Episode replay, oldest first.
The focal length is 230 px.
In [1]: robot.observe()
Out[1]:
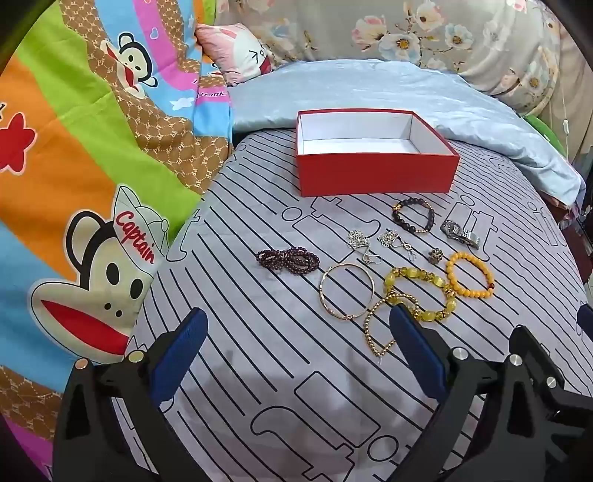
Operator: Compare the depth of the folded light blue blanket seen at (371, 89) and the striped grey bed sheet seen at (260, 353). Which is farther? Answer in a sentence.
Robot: From the camera's viewpoint, the farther of the folded light blue blanket seen at (371, 89) and the striped grey bed sheet seen at (260, 353) is the folded light blue blanket.
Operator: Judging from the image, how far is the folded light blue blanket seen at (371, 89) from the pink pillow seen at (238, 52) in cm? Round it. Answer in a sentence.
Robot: Measured in 3D, the distance from the folded light blue blanket seen at (371, 89) to the pink pillow seen at (238, 52) is 58 cm.
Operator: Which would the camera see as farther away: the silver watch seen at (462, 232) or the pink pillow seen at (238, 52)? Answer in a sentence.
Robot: Between the silver watch seen at (462, 232) and the pink pillow seen at (238, 52), the one lying at greater depth is the pink pillow.
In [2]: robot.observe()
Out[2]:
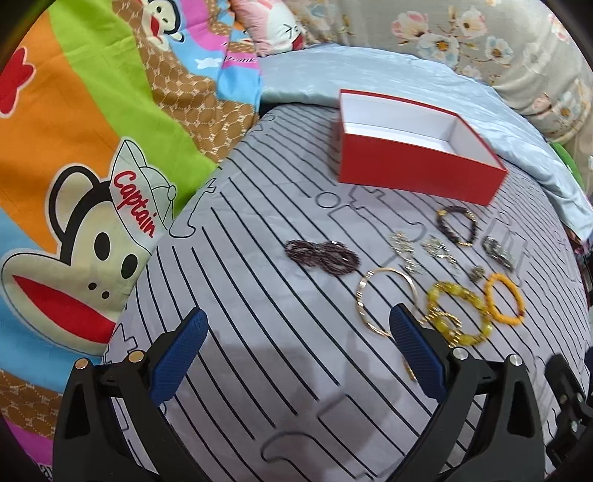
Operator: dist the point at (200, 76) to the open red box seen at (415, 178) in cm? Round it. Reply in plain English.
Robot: Straight-line distance, the point at (200, 76) to the open red box seen at (415, 178): 42 cm.
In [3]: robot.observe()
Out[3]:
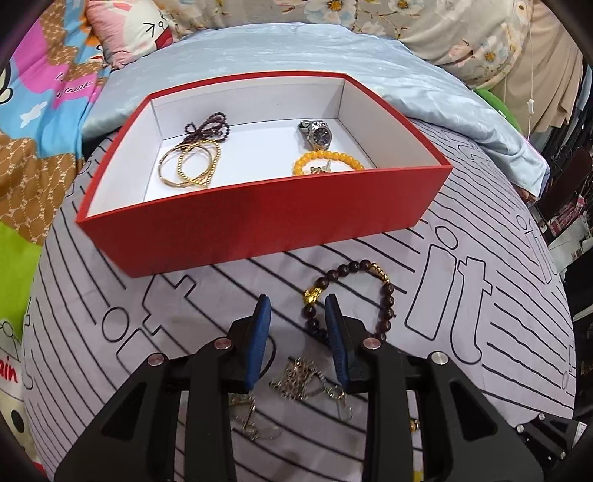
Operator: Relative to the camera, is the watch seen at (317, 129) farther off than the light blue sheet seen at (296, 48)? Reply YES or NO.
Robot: NO
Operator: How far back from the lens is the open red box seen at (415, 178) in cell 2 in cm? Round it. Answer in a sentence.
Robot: Relative to the camera, the open red box seen at (415, 178) in cell 2 sits at a depth of 23 cm.
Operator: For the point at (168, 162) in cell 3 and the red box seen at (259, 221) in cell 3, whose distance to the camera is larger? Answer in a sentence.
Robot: Comparing how far the point at (168, 162) in cell 3 and the red box seen at (259, 221) in cell 3 are from the camera, the farther is the point at (168, 162) in cell 3.
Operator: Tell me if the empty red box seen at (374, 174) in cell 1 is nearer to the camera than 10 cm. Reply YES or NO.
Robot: NO
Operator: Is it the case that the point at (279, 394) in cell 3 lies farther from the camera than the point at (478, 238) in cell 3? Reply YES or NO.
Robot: NO
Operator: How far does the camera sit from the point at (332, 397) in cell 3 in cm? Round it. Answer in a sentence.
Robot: The estimated depth of the point at (332, 397) in cell 3 from the camera is 10 cm.
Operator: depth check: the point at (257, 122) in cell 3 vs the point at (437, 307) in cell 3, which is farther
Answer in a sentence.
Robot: Of the point at (257, 122) in cell 3 and the point at (437, 307) in cell 3, the more distant from the viewpoint is the point at (257, 122) in cell 3.
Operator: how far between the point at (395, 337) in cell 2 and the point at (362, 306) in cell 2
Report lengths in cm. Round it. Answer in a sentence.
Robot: Measured in 3D, the distance from the point at (395, 337) in cell 2 to the point at (362, 306) in cell 2 is 7 cm.
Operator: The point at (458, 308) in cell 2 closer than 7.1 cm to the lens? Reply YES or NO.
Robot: NO
